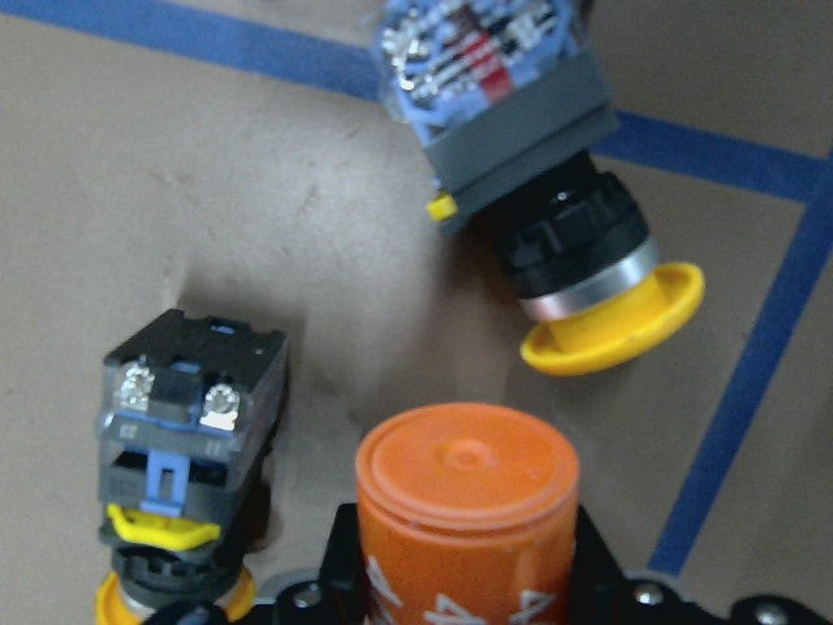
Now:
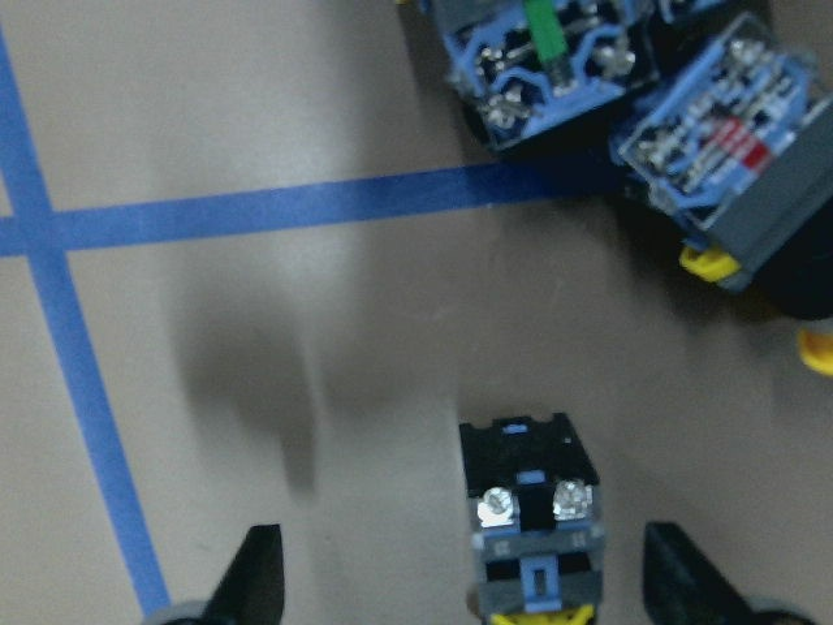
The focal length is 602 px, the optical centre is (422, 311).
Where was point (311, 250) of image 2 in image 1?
[51, 54]
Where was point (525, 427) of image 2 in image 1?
[232, 331]
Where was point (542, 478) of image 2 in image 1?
[195, 371]
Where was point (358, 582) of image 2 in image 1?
[31, 448]
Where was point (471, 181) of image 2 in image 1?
[244, 39]
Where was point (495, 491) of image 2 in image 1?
[138, 368]
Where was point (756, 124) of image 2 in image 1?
[506, 48]
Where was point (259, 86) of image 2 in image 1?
out of view
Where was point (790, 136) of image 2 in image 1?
[535, 73]
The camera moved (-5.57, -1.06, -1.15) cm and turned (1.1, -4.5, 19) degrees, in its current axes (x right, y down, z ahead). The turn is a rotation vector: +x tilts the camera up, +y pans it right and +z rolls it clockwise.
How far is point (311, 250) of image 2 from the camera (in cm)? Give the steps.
Same point in image 1: (51, 54)
Lens distortion: small
Without the rotation = (51, 54) rotated by (-1.1, 4.5, -19) degrees = (58, 199)
Disparity in x = 58 − 311 = -253 px
Pixels from centre = 58 − 422 = -364 px
Depth = (focal length × move right − pixels from centre × move ahead) / disparity = (602 × (-5.57) − (-364) × (-1.15)) / (-253) = (-3353.14 − 418.6) / (-253) = -3771.74 / (-253) = 14.9 cm
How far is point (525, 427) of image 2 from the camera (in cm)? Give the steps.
Same point in image 1: (232, 331)
Lens distortion: small
Without the rotation = (232, 331) rotated by (-1.1, 4.5, -19) degrees = (300, 394)
Disparity in x = 300 − 525 = -225 px
Pixels from centre = 300 − 422 = -122 px
Depth = (focal length × move right − pixels from centre × move ahead) / disparity = (602 × (-5.57) − (-122) × (-1.15)) / (-225) = (-3353.14 − 140.3) / (-225) = -3493.44 / (-225) = 15.5 cm
